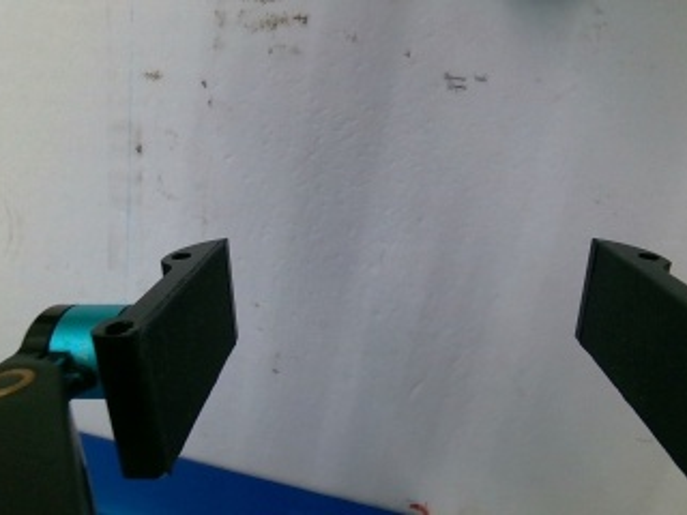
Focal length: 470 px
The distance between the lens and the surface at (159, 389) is 0.074 m.
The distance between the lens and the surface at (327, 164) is 0.192 m.
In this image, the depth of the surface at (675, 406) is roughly 0.074 m.
